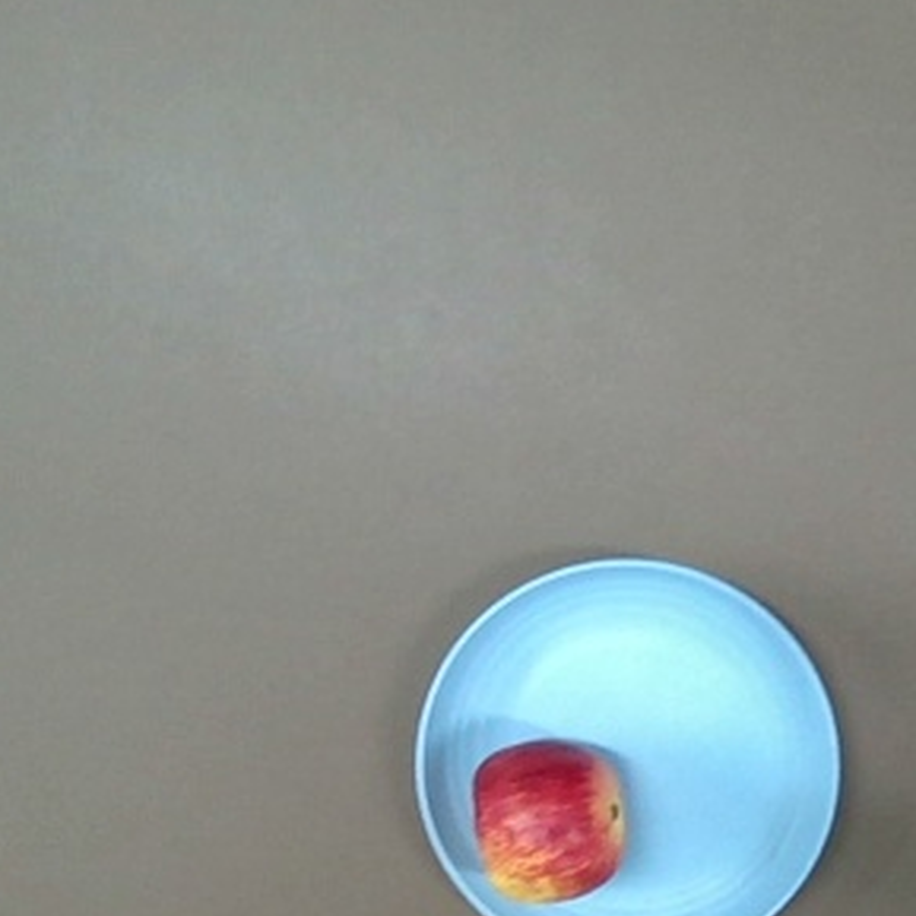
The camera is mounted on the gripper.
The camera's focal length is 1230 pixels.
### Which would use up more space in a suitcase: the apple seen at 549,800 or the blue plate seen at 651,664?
The blue plate.

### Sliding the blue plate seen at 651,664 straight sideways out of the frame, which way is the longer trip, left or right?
Left.

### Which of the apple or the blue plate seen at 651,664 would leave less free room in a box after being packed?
The blue plate.

